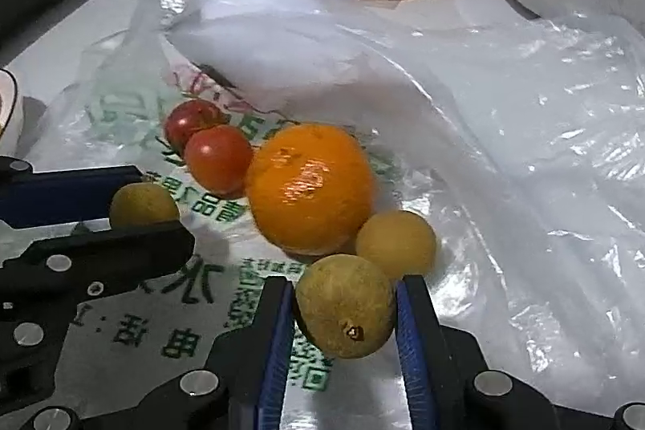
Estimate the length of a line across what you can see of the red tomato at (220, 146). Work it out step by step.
Actual size ≈ 2.8 cm
Edge pixels: (206, 189), (228, 124)
Apparent size = sqrt((228 - 206)^2 + (189 - 124)^2) = 69 px
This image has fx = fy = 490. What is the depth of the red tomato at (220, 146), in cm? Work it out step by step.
Distance = focal length * actual size / apparent size = 490 * 2.8 / 69 = 19.9 cm
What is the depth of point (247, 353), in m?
0.088
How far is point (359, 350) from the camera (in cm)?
11.1
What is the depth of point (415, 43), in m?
0.132
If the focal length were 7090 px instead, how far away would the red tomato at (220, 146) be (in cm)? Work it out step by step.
Distance = focal length * actual size / apparent size = 7090 * 2.8 / 69 = 287.7 cm
